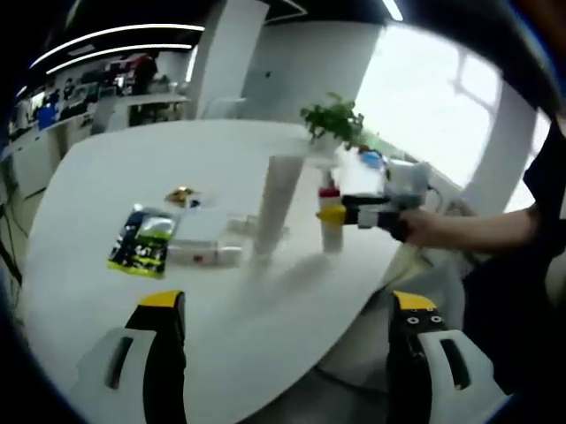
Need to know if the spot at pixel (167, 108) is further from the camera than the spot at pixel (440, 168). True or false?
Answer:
true
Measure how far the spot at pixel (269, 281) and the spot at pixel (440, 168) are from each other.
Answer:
Roughly 2.4m.
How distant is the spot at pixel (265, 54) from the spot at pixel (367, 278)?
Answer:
The distance is about 3.9m.
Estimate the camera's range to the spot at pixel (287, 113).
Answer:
Roughly 2.8m from the viewpoint.
